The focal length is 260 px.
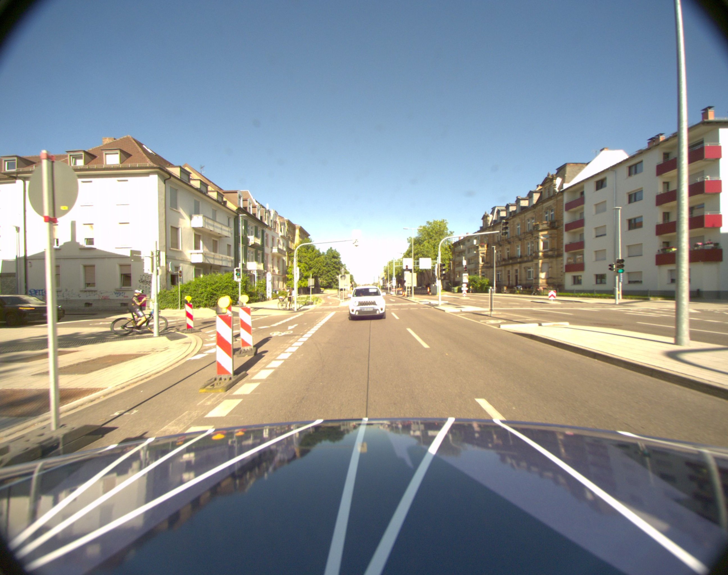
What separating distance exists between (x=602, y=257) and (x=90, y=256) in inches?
2011

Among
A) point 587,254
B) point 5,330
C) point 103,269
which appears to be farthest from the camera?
point 587,254

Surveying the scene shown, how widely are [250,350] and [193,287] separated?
18933mm

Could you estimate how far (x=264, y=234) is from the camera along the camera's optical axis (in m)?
42.7

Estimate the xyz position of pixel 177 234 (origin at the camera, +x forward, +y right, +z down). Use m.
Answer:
(23.16, -17.06, -5.05)

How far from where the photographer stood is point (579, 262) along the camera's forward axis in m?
32.4

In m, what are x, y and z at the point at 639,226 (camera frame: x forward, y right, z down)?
(28.30, 30.36, -7.10)

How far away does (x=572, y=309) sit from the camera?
17.5 meters

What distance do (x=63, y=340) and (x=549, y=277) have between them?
46.2 m

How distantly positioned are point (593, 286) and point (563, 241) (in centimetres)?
764

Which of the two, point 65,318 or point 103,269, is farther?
point 103,269

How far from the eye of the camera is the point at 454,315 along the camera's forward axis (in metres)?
14.3

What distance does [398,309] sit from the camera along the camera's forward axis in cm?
1865

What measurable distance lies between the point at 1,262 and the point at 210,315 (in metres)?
21.2

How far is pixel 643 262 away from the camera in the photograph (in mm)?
25007

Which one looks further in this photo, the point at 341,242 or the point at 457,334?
the point at 341,242

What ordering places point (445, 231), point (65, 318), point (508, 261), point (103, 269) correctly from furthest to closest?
point (445, 231) > point (508, 261) > point (103, 269) > point (65, 318)

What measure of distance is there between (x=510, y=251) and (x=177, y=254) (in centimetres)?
5126

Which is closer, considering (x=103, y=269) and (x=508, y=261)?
(x=103, y=269)

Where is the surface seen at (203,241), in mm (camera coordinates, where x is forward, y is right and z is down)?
(26759, -16951, -5142)

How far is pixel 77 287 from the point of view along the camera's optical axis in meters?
21.5

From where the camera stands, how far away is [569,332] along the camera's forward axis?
833 centimetres

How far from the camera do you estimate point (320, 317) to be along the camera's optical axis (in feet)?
50.5
